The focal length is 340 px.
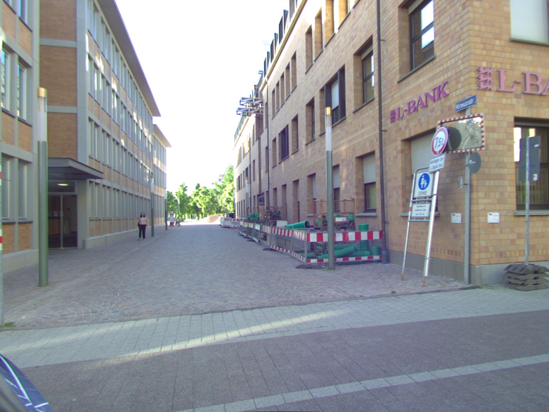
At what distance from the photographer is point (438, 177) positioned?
7.22 metres

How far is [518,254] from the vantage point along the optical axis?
23.6ft

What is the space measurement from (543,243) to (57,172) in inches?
664

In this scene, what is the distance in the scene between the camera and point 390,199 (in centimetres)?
1024

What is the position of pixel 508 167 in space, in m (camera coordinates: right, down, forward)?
(5.02, -0.81, 7.18)

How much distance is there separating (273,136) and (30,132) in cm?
1709

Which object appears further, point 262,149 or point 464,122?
point 262,149

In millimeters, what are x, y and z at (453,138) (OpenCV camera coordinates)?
(3760, -1373, 7045)

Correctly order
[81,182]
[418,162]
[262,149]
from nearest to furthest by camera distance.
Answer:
1. [418,162]
2. [81,182]
3. [262,149]

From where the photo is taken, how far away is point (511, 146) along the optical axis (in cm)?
721

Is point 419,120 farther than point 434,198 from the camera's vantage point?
Yes

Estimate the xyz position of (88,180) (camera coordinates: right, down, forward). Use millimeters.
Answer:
(-9302, -1234, 17475)

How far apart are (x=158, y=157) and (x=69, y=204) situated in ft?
90.3

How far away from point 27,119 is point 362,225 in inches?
464

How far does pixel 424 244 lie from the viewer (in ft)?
28.4

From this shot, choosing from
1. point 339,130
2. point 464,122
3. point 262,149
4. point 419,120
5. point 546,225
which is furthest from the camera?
point 262,149

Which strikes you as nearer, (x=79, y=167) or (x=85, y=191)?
(x=79, y=167)

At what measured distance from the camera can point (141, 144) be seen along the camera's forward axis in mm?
34249

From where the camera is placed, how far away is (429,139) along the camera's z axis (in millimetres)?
8884

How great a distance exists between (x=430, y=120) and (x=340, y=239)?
155 inches

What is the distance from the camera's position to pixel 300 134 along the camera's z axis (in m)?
19.5

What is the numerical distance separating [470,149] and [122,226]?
2416cm

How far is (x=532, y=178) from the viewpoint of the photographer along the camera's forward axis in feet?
21.9
